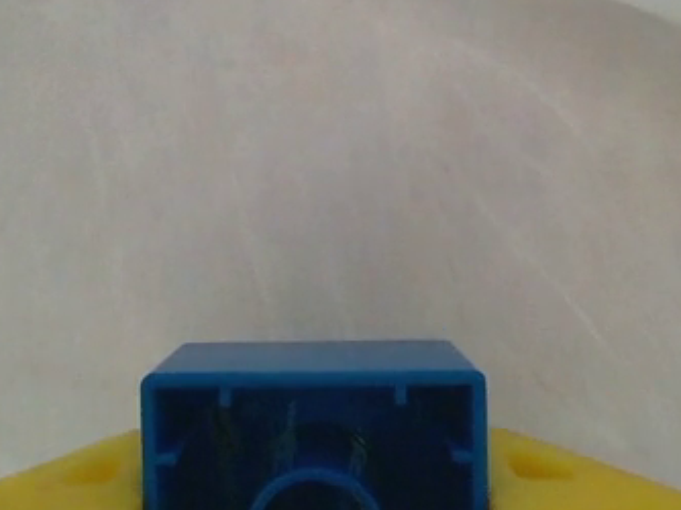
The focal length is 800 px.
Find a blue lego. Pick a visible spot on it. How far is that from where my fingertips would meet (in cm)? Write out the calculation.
Where the fingertips would meet: at (315, 472), depth ≈ 9.3 cm
Blue lego: at (319, 472), depth ≈ 7.2 cm
Ahead = object depth − fingertip depth = 7.2 − 9.3 = -2.1 cm
Right of the fingertips ≈ 0.0 cm
Down from the fingertips ≈ -0.8 cm
Total distance = √(ahead² + right² + down²) = √((-2.1)² + 0.0² + (-0.8)²) = 2.2 cm
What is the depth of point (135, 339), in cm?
12.8
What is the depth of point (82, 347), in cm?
12.9
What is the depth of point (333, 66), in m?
0.13
